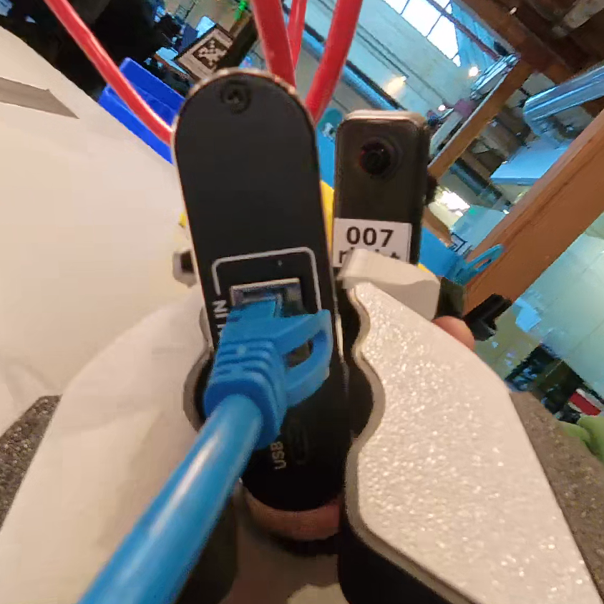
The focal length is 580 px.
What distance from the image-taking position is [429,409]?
0.296 ft

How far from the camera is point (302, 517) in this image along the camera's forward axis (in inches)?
9.25

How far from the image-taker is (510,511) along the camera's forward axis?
0.073 metres

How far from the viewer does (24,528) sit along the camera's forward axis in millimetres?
69

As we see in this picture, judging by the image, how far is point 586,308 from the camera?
4.167 meters
